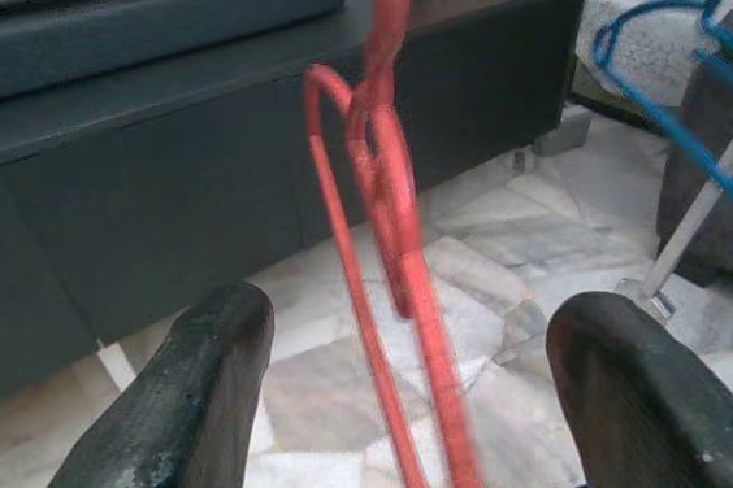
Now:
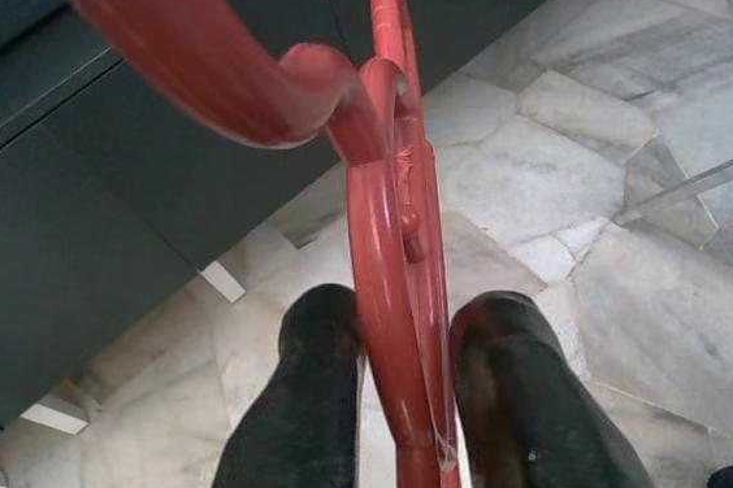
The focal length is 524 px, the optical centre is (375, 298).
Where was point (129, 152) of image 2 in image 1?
[75, 212]
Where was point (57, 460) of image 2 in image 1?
out of view
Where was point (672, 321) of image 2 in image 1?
[540, 450]
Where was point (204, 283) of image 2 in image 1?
[98, 367]
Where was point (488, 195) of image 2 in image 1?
[389, 325]
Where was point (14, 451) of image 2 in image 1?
out of view
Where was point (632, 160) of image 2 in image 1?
[510, 313]
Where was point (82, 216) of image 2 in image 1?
[6, 261]
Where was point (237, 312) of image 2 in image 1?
hidden
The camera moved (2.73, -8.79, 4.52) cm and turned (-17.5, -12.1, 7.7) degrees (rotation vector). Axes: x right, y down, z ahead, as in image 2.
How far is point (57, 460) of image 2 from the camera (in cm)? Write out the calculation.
Match in image 1: out of view, so can't triangulate
Estimated depth ≈ 92.8 cm
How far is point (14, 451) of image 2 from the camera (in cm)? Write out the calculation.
Match in image 1: out of view, so can't triangulate
Estimated depth ≈ 96.8 cm
